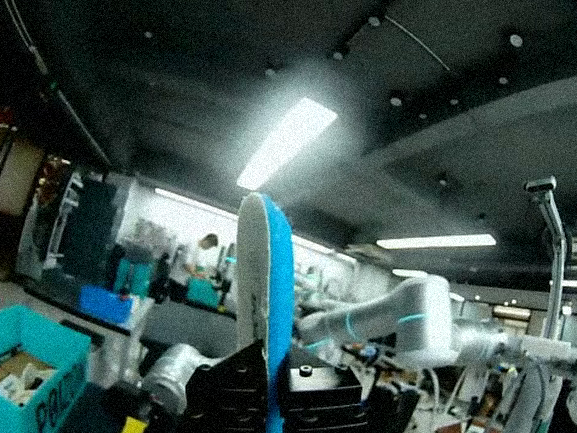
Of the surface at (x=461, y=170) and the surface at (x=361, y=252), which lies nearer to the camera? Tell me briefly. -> the surface at (x=461, y=170)
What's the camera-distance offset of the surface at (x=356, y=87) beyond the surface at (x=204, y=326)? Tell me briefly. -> About 0.28m.
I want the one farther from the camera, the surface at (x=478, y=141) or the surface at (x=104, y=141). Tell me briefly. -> The surface at (x=104, y=141) is the more distant one.
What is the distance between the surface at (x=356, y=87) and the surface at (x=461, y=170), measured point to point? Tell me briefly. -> I'd say 1.53m.
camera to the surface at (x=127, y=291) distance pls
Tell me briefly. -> 1.66m or so.
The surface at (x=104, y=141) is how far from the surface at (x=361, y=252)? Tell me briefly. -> Roughly 5.24m in a straight line.
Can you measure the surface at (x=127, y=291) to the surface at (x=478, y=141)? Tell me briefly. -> They're about 3.42m apart.
